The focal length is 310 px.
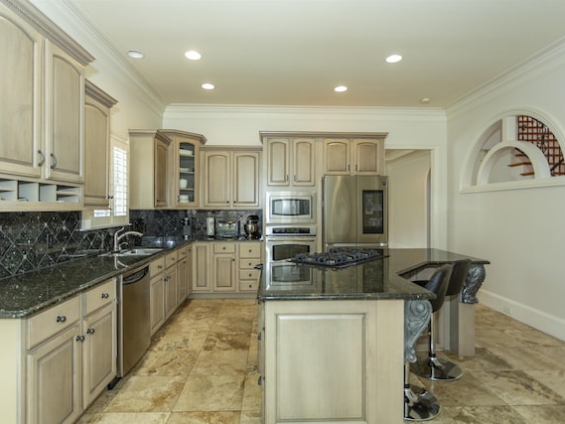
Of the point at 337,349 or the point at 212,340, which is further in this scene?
the point at 212,340

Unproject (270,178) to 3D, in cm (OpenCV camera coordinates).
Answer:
(-17, -48, 443)

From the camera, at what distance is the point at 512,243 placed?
3714mm

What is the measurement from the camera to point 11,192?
1.66m

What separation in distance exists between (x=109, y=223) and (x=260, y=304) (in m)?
2.07

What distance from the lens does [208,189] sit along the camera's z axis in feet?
15.4

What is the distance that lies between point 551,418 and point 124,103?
4.65 metres

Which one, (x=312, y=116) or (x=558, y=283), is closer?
(x=558, y=283)

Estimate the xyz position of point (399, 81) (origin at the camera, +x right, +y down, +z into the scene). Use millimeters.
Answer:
(1482, -1647, 3913)

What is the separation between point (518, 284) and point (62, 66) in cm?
481

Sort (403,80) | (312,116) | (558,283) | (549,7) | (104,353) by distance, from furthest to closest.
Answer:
(312,116), (403,80), (558,283), (549,7), (104,353)

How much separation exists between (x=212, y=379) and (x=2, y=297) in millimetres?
1515

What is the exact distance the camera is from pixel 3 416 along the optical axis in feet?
4.47

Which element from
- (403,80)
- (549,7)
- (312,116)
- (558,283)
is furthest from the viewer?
(312,116)

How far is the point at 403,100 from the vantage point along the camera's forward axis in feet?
15.1

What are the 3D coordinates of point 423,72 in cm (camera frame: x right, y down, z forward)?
(167, -165, 366)

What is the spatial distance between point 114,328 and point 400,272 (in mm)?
2054

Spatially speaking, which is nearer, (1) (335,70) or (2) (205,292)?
(1) (335,70)

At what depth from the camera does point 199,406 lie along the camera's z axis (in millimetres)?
2104

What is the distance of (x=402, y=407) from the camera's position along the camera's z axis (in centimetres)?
169

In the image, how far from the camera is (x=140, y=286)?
260cm

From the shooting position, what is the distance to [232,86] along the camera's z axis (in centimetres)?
407

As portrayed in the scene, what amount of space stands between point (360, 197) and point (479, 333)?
207 cm
